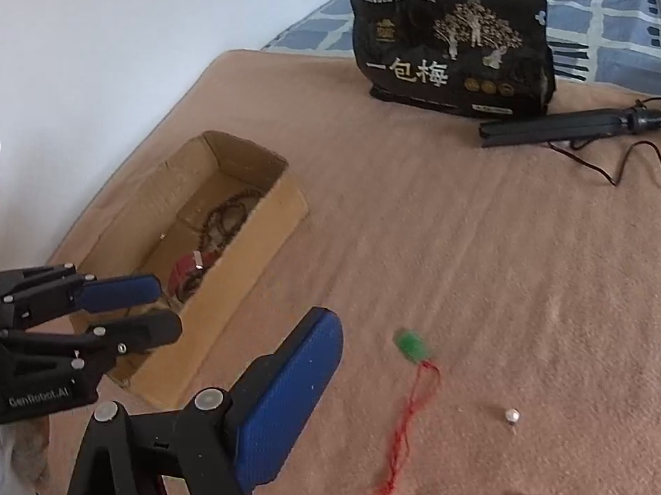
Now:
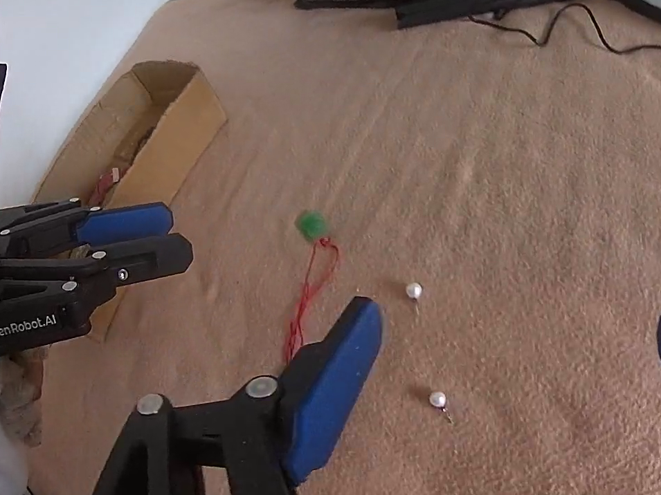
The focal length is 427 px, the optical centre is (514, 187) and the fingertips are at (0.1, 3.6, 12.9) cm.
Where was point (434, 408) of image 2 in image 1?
out of view
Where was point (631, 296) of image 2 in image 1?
out of view
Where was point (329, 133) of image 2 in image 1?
[421, 251]
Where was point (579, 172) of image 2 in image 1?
[648, 318]
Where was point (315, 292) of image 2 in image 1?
[418, 408]
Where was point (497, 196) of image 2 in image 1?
[580, 336]
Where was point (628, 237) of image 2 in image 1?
out of view
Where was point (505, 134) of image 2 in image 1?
[586, 276]
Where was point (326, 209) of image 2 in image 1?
[424, 330]
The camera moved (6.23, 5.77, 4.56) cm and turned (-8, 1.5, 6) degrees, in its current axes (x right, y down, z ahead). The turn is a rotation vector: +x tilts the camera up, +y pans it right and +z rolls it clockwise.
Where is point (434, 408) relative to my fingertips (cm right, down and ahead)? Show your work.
Match in image 1: out of view, so can't triangulate
Depth ≈ 19.8 cm
Right of the camera ≈ -4.2 cm
Down from the camera ≈ 11.5 cm
Offset = (right, down, depth) - fingertips = (-4.2, 11.5, 19.8) - (0.1, 3.6, 12.9) = (-4.3, 7.9, 6.9) cm
Is that point where the fingertips would close? no
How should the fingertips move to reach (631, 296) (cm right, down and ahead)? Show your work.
Match in image 1: out of view, so can't triangulate
Depth ≈ 22.9 cm
Right of the camera ≈ 6.6 cm
Down from the camera ≈ 6.1 cm
Offset = (right, down, depth) - fingertips = (6.6, 6.1, 22.9) - (0.1, 3.6, 12.9) = (6.5, 2.5, 10.0) cm
Is that point where the fingertips would close? no
